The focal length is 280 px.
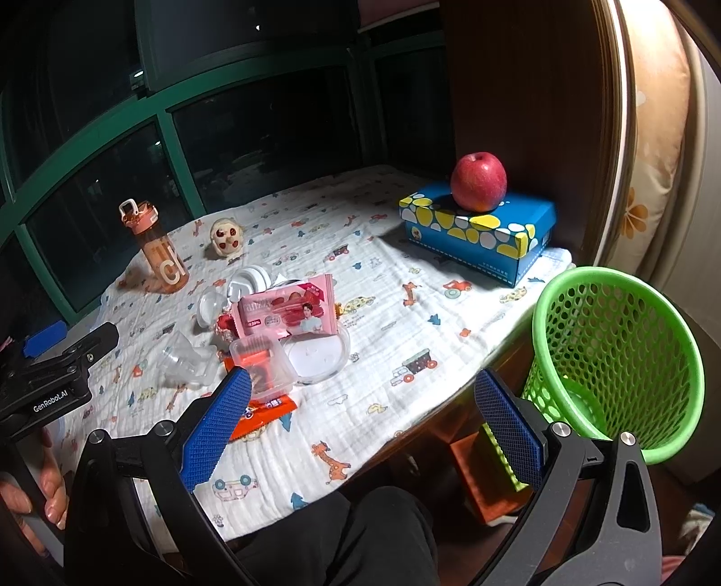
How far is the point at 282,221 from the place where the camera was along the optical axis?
2.281 feet

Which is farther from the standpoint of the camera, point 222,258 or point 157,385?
point 222,258

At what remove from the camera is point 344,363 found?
323mm

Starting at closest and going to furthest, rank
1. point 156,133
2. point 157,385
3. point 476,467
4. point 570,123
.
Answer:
point 570,123
point 157,385
point 476,467
point 156,133

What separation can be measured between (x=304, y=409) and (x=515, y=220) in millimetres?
356

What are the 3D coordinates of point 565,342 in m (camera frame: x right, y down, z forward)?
(0.321, 0.082, 0.350)

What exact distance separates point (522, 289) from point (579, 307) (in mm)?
95

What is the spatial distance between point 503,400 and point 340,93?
3.143 feet

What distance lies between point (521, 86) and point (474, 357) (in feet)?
1.37

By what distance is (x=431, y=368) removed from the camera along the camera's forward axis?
0.29 m

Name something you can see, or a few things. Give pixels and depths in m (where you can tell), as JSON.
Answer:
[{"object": "red apple", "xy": [479, 180], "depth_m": 0.327}, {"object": "green mesh basket", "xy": [618, 356]}, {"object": "blue tissue box", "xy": [478, 235], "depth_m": 0.350}]

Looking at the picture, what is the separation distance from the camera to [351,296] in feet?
1.37

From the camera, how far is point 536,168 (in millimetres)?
361

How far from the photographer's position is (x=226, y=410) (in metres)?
0.09

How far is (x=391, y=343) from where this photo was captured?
32.9 cm

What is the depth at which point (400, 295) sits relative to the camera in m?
0.40

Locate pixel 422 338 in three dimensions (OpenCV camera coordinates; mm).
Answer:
(71, 57, 325)

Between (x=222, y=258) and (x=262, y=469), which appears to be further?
(x=222, y=258)
